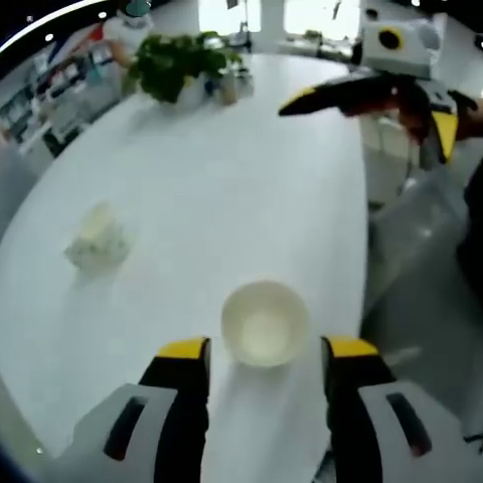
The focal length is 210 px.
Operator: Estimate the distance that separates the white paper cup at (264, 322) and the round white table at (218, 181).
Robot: Close to 30.3 cm.
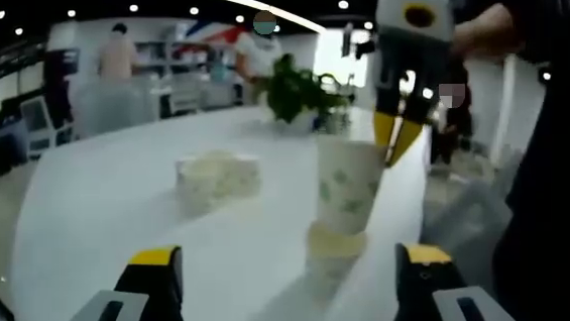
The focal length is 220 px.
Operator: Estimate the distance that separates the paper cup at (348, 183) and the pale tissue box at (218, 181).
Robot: Close to 30.1 cm.
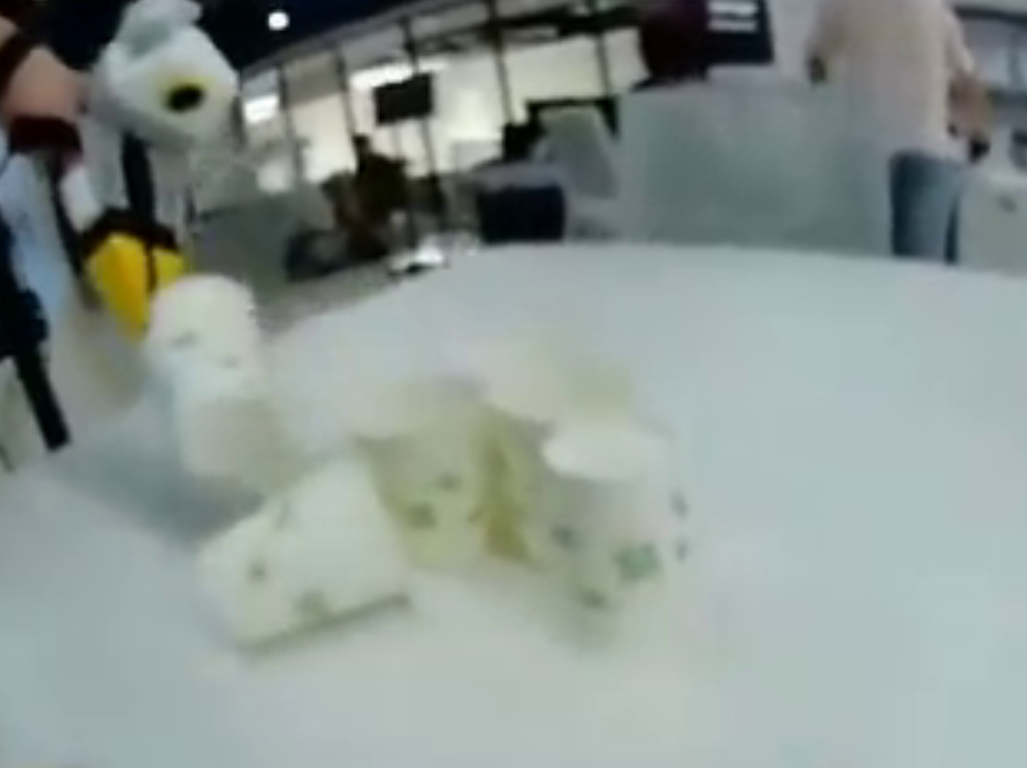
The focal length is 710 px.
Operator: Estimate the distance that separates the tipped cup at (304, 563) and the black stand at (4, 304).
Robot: Close to 60.7 cm.
